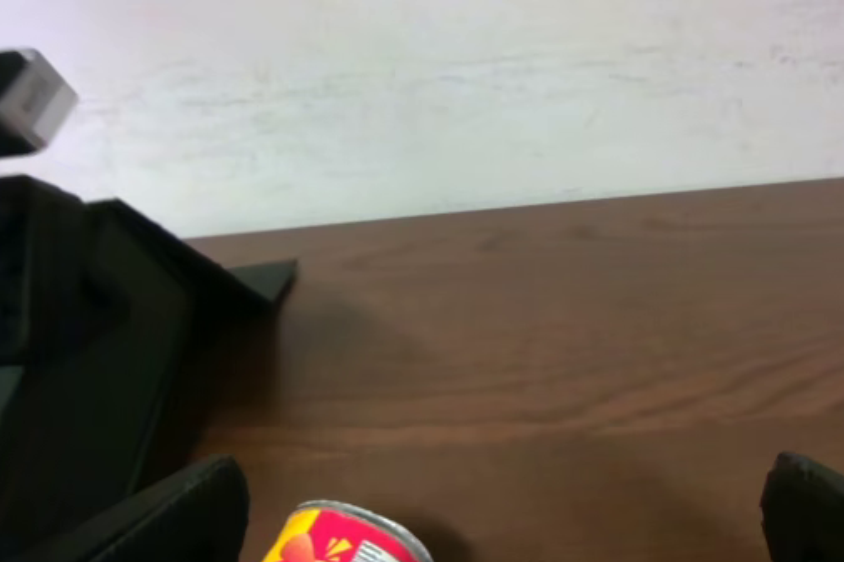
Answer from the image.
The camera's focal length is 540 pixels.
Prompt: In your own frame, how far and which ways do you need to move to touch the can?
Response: Left: 2.1 inches, then down: 3.6 inches, then forward: 2.5 inches.

